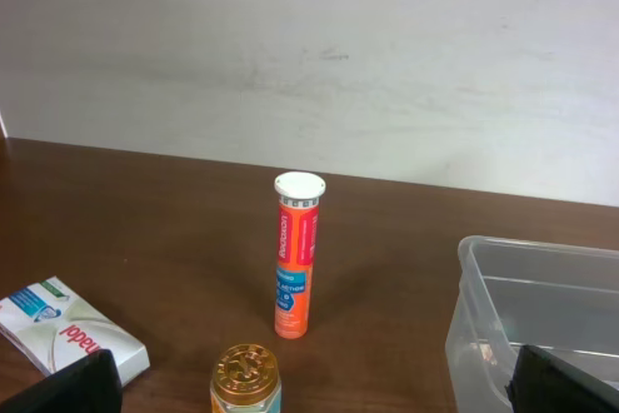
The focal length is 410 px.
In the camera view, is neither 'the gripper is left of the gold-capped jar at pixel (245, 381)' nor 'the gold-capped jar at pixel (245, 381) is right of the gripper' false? no
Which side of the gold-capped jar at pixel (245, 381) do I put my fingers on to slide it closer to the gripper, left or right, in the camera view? left
